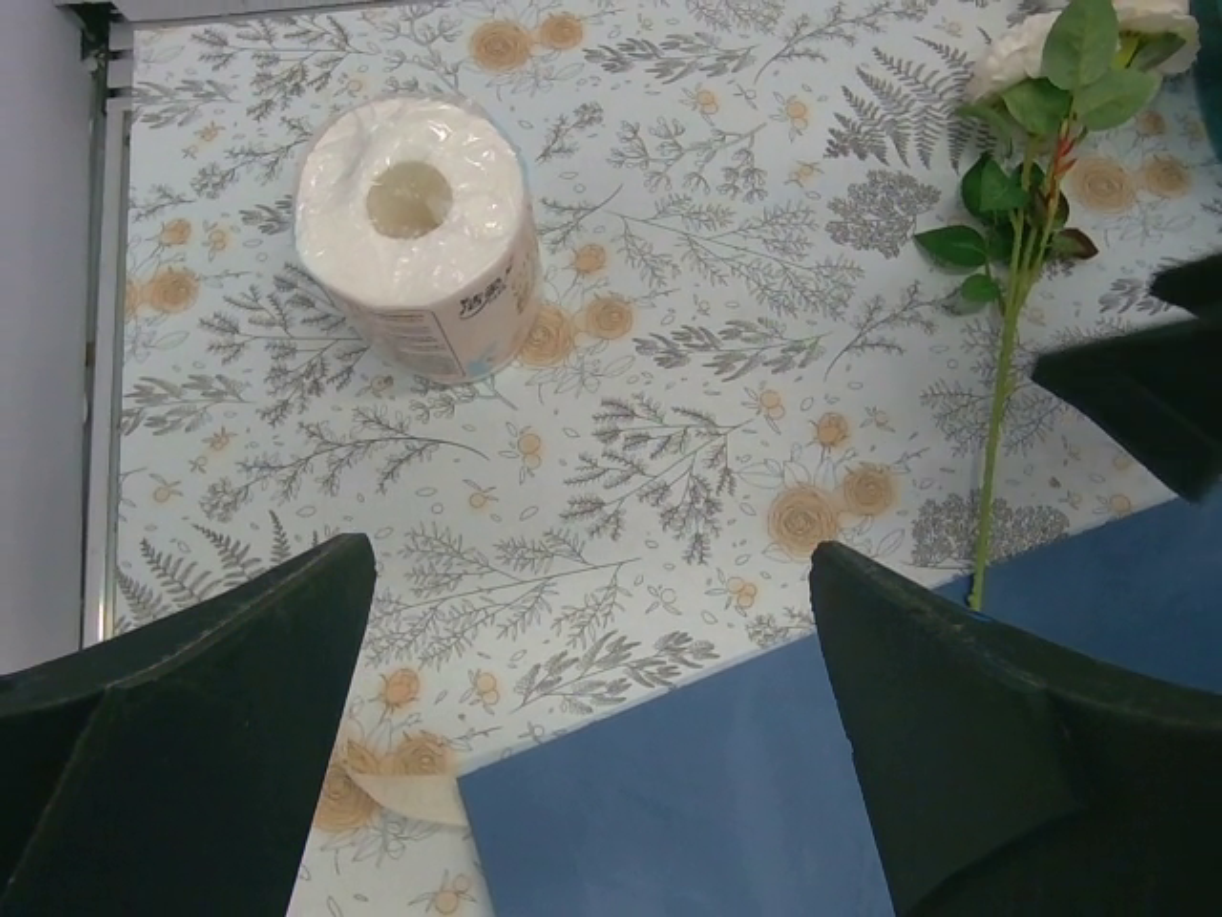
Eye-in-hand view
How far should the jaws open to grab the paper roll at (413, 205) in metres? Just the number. 0.107
